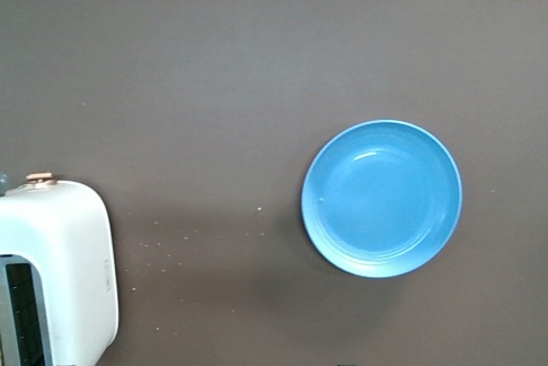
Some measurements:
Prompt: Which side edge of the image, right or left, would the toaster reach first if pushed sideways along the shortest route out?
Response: left

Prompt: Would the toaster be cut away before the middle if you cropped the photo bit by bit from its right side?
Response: no

